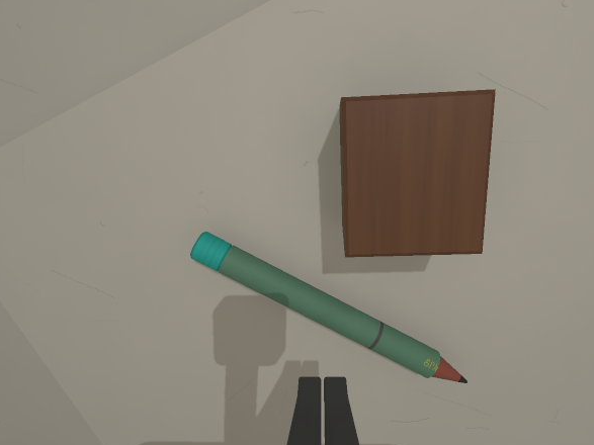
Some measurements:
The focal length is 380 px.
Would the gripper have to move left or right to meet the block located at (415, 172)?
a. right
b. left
a
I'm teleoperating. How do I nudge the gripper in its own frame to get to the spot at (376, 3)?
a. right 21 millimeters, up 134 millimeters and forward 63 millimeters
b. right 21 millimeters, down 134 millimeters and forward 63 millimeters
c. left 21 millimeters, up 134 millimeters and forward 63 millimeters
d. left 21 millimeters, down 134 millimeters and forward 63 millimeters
a
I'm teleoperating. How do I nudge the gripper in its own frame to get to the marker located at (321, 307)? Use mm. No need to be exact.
left 0 millimeters, up 7 millimeters and forward 46 millimeters
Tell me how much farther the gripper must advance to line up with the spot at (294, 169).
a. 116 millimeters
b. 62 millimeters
b
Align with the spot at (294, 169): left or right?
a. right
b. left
b
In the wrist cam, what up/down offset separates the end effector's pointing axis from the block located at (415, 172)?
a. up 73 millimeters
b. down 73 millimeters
a
